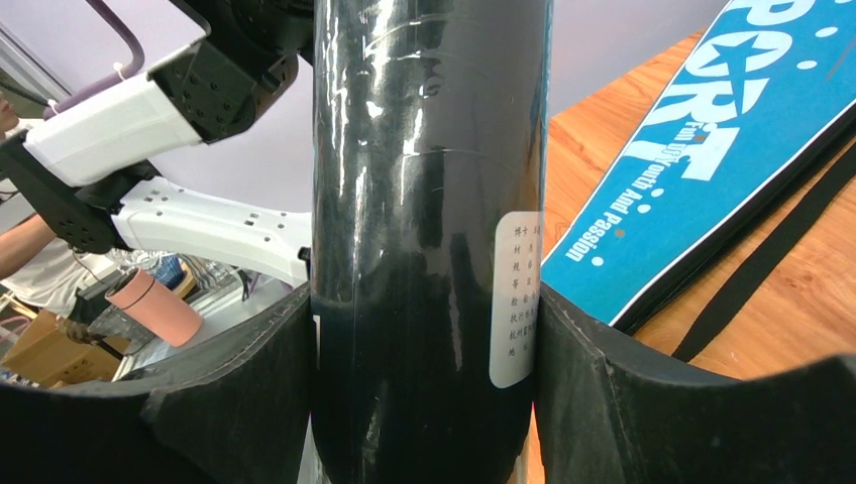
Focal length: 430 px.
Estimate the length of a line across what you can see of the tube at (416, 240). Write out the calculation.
True span ≈ 6.0 cm
Endpoints: (313, 239), (540, 243)
Apparent span = √((540 − 313)² + (243 − 239)²) = 227 px
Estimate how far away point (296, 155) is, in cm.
68.2
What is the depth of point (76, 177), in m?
0.37
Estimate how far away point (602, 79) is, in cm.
67.9
